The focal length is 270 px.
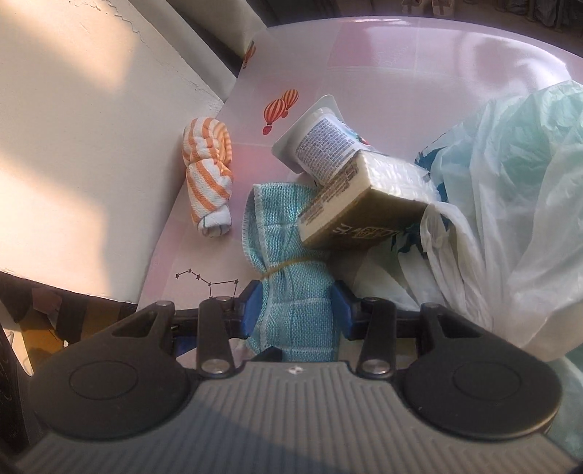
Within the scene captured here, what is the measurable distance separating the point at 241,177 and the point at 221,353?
0.734ft

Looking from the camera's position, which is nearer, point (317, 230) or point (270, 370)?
point (270, 370)

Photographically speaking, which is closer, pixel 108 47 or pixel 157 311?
pixel 157 311

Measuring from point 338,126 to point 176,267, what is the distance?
220 millimetres

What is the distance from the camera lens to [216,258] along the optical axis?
247 mm

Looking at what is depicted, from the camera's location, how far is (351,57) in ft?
0.836

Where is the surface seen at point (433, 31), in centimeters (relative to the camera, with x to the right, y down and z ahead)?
(15.5, -22.3, 22.3)

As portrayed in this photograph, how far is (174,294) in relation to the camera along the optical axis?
0.253 meters

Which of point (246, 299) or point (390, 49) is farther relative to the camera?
point (390, 49)

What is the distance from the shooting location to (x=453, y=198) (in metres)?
0.132

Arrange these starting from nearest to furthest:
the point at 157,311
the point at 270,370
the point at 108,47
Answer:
the point at 270,370 → the point at 157,311 → the point at 108,47

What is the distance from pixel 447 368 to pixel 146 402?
68 mm

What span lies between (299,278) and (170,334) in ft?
0.235

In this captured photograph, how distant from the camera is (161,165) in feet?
0.854

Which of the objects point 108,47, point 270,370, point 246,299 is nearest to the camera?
point 270,370

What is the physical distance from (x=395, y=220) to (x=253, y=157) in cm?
17.8

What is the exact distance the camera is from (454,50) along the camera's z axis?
20.6cm

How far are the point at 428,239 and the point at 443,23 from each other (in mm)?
290

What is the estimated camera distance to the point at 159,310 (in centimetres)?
8.0

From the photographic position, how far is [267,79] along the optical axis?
296 millimetres

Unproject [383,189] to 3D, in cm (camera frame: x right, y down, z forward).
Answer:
(3.7, -1.6, 11.2)

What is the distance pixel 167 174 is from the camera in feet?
0.887

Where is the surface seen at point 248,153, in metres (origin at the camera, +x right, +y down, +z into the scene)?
(-0.051, -0.077, 0.274)
